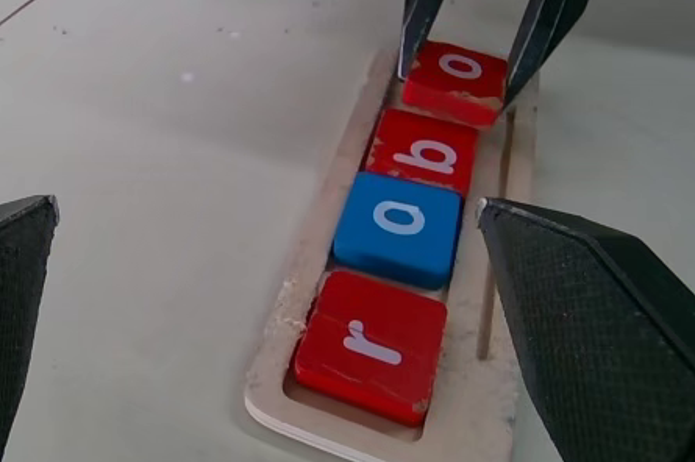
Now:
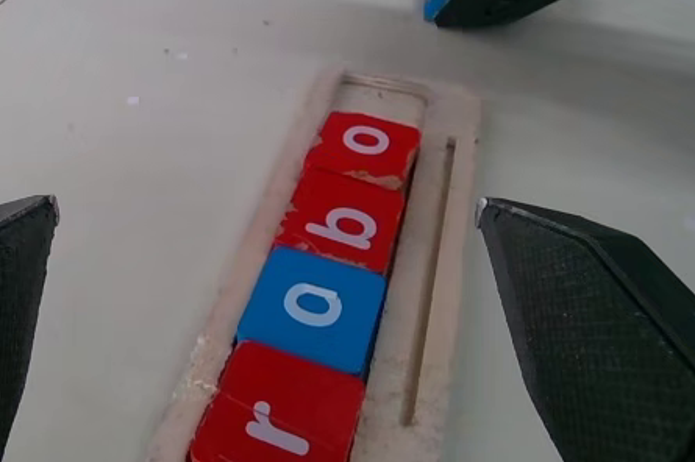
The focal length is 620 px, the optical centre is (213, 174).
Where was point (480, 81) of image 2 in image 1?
hidden
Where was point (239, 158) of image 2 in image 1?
[309, 123]
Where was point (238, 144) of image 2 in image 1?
[306, 110]
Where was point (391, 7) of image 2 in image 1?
out of view
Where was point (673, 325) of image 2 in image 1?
on the gripper
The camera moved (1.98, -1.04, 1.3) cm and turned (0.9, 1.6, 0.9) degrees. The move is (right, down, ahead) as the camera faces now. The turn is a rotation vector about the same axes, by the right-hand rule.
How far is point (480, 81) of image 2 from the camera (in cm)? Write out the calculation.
Match in image 1: hidden, so can't triangulate
Estimated depth ≈ 25.1 cm
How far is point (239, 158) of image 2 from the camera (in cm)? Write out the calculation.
Match in image 1: (309, 123)
Lens distortion: small
Corrected for the turn = (309, 123) rotated by (-0.9, -1.6, -0.9) degrees = (291, 132)
Shift in x = 291 − 239 = 52 px
Pixels from centre = 291 − 213 = 78 px
Depth = (focal length × move right − pixels from centre × move ahead) / shift = (620 × 1.98 − 78 × 1.3) / 52 = (1227.6 − 101.4) / 52 = 1126.2 / 52 = 21.7 cm
